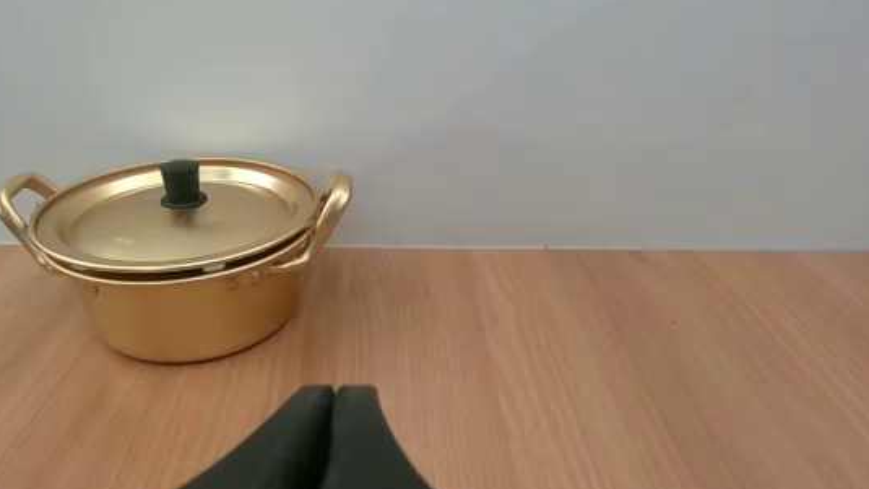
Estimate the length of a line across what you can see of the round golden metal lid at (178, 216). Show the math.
Real size ~ 16.0 cm
Edges: (30, 228), (316, 205)
Size in pixels = sqrt((316 - 30)**2 + (228 - 205)**2) = 287 px
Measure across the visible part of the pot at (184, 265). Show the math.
Real size ~ 12.5 cm
Edges: (173, 161), (173, 361)
Size in pixels = 361 - 161 = 200 px
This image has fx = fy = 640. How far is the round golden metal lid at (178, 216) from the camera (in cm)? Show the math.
Distance = focal length * real size / size in pixels = 640 * 16.0 / 287 = 35.7 cm
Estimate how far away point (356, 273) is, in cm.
46.9
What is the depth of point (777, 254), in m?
0.504
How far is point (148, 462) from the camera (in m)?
0.305
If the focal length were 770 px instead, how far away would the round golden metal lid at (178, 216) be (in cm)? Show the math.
Distance = focal length * real size / size in pixels = 770 * 16.0 / 287 = 42.9 cm
